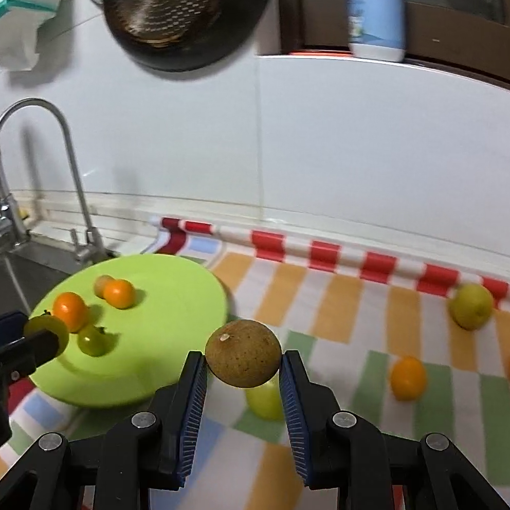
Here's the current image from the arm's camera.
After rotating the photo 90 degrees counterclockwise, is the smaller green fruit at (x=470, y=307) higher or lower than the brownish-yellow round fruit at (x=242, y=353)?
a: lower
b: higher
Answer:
b: higher
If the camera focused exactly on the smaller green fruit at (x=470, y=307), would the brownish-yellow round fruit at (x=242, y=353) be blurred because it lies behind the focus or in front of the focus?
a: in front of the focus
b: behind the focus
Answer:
a: in front of the focus
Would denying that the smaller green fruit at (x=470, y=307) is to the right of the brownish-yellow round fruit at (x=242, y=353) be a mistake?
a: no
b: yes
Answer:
b: yes
